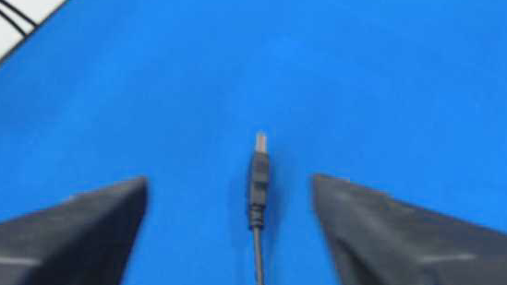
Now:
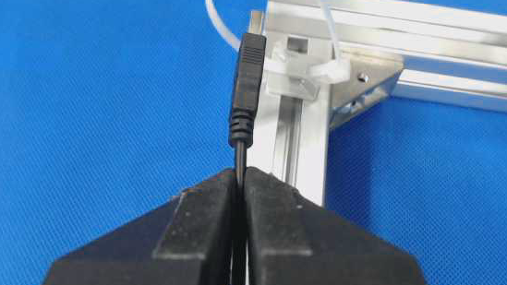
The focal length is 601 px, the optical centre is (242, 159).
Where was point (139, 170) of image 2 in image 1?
[456, 180]
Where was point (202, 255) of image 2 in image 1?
on the gripper
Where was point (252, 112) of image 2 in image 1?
moved
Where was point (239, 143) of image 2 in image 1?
moved
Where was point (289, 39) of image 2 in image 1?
out of view
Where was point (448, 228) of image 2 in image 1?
out of view
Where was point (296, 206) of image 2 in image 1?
on the gripper
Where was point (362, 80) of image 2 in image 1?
out of view
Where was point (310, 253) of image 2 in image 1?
on the gripper
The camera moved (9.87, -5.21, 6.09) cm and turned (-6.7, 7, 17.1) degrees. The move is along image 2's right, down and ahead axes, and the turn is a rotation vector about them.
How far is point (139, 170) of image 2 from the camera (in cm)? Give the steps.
Match in image 1: (456, 180)
Lens distortion: small
With the camera's turn undone = (456, 180) rotated by (6.7, -7, -17.1) degrees = (365, 59)
Shift in x = 365 - 139 = 226 px
Pixels from centre = 365 - 242 = 123 px
Depth = (focal length · move right - pixels from centre · move ahead) / shift = (601 · 9.87 - 123 · 6.09) / 226 = (5931.87 - 749.07) / 226 = 5182.8 / 226 = 22.9 cm
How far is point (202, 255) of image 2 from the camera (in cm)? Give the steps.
Match in image 1: it moves with the camera, so can't triangulate
Depth ≈ 9.7 cm
